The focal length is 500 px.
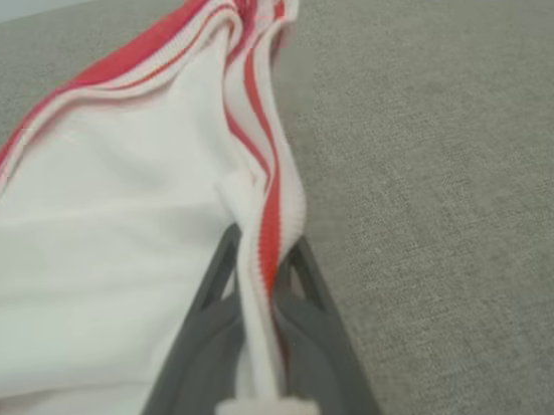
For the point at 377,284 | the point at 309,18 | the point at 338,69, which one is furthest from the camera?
the point at 309,18

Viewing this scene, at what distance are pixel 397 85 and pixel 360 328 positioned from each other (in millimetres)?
111

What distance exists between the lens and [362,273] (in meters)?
0.140

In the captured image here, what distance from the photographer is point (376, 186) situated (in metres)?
0.162

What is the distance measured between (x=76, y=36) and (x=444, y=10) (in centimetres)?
19.7

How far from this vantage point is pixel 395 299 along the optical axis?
0.134 m

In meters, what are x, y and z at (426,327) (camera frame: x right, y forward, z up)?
(0.038, 0.128, -0.031)

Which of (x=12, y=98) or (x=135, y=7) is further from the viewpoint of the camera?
(x=135, y=7)

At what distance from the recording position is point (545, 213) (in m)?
0.147

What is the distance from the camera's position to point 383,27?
0.237 m

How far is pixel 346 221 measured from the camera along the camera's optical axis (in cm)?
15.4

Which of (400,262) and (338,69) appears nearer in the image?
(400,262)

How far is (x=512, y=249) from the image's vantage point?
0.458 ft

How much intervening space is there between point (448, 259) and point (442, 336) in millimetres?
24

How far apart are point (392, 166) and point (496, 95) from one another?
0.191 ft

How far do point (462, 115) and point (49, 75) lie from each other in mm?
192

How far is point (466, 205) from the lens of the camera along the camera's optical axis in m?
0.153

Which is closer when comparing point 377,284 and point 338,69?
point 377,284

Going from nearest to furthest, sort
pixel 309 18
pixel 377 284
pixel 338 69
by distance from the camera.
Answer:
pixel 377 284, pixel 338 69, pixel 309 18

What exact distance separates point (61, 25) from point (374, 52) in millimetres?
185

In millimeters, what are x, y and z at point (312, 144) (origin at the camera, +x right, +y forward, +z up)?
(13, 181, 23)

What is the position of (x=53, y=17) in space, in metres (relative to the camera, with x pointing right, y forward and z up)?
(-0.136, 0.294, 0.115)

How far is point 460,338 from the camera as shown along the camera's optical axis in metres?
0.125
